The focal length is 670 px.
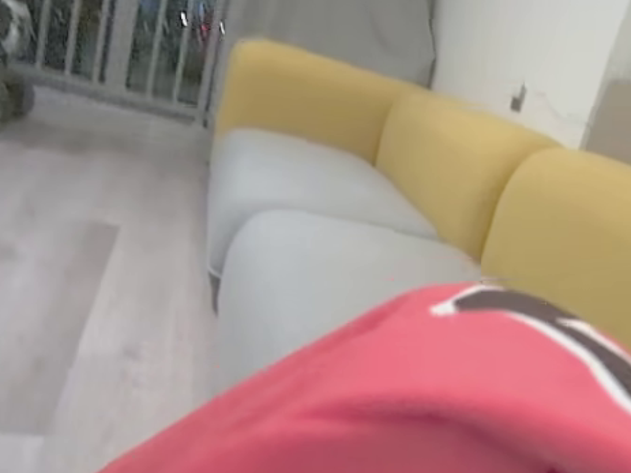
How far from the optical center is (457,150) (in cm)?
185.0

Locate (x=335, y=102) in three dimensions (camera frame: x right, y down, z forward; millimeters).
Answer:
(85, -513, 2658)

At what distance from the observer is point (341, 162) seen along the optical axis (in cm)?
223.6

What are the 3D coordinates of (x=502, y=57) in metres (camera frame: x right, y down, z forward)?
(0.694, -0.674, 2.460)

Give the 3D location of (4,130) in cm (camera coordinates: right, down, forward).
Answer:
(-121.7, -42.7, 307.6)

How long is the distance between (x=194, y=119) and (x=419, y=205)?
1952 millimetres

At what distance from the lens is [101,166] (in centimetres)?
284.5

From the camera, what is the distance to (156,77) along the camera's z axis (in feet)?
11.959

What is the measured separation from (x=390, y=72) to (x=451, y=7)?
44.8cm

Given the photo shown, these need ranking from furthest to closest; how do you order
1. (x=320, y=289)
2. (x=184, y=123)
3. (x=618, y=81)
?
(x=184, y=123)
(x=618, y=81)
(x=320, y=289)

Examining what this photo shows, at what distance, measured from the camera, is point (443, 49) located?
10.147ft

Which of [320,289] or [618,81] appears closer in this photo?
[320,289]

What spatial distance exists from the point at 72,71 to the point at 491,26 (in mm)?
2078

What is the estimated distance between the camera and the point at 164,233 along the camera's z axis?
7.457 ft

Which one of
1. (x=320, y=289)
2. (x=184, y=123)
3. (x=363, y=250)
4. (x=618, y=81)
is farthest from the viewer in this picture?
(x=184, y=123)

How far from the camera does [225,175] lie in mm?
1960

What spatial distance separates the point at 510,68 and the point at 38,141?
1916mm

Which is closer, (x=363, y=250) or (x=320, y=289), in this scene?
(x=320, y=289)

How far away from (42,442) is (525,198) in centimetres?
103.1

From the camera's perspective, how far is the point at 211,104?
3668 millimetres

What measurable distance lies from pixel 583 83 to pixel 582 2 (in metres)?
0.306

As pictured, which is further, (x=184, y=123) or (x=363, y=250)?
(x=184, y=123)

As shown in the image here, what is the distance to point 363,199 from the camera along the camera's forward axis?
1821 millimetres
